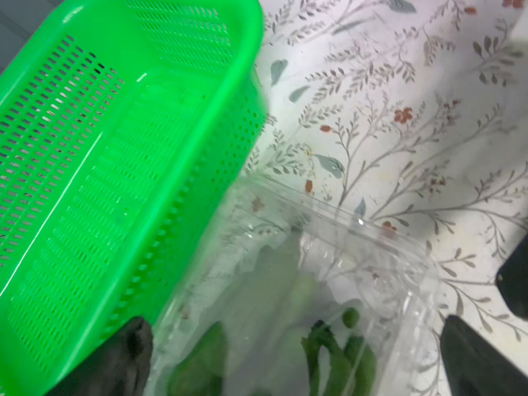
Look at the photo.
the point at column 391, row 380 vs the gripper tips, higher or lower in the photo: Lower.
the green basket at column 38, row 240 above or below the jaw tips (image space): Above.
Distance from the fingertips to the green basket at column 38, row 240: 14.1 in.
